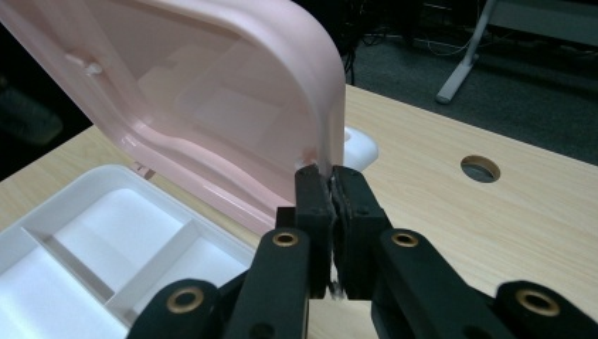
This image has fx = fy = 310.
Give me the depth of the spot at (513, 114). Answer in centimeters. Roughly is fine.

About 145 cm.

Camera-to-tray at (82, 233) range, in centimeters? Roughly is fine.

About 24 cm.

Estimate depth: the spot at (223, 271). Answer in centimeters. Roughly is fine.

About 23 cm.

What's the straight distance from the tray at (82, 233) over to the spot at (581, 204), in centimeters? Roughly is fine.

About 53 cm.

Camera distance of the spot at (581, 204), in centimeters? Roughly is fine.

About 37 cm.

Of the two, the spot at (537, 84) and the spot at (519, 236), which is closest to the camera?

The spot at (519, 236).

